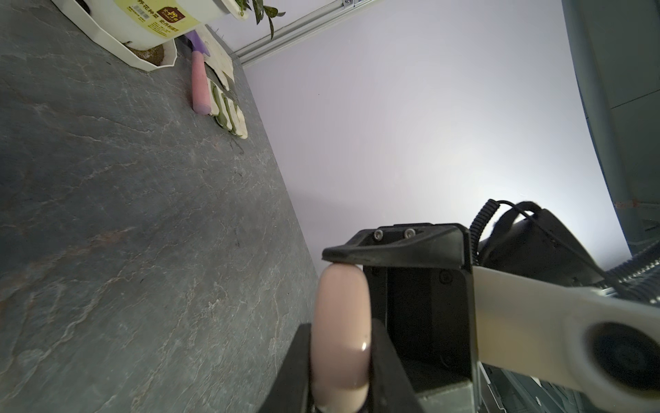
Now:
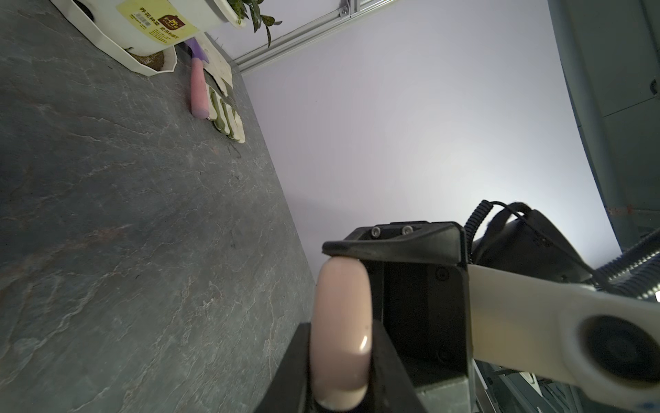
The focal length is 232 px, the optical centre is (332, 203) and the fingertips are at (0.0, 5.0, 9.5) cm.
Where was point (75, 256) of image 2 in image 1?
[78, 262]
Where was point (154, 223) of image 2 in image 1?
[157, 225]
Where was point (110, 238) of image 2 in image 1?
[113, 242]
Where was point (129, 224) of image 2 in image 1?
[132, 227]
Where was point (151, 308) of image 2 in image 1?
[156, 313]
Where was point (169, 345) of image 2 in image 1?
[176, 349]
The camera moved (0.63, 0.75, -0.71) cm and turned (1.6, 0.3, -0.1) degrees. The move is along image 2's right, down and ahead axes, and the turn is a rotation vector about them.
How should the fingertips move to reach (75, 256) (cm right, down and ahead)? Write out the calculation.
In image 1: (78, 262)
Lens distortion: small
Without the rotation = (78, 262) rotated by (-1.6, -0.3, 0.1) degrees = (73, 269)
Shift in y = 269 - 256 = 13 px
Pixels from centre = 269 - 203 = 66 px
Depth = (focal length · move down - pixels from centre · move ahead) / shift = (232 · 0.75 - 66 · (-0.71)) / 13 = (174 - (-46.86)) / 13 = 220.86 / 13 = 17.0 cm
Right of the camera ≈ -19.0 cm
Down from the camera ≈ 3.6 cm
From the fingertips = (right, down, depth) - fingertips = (-19.0, 3.6, 17.0) - (0.0, 5.0, 9.5) = (-19.0, -1.4, 7.5) cm
Would the fingertips close on that exact spot? no
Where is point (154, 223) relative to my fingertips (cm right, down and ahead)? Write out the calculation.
In image 1: (157, 225)
Lens distortion: small
Without the rotation = (157, 225) rotated by (-1.6, -0.3, 0.1) degrees = (155, 231)
Shift in y = 231 - 223 = 8 px, too small to triangulate
Depth ≈ 24.2 cm
Right of the camera ≈ -18.7 cm
Down from the camera ≈ 1.9 cm
From the fingertips = (right, down, depth) - fingertips = (-18.7, 1.9, 24.2) - (0.0, 5.0, 9.5) = (-18.7, -3.1, 14.7) cm
Would the fingertips close on that exact spot? no
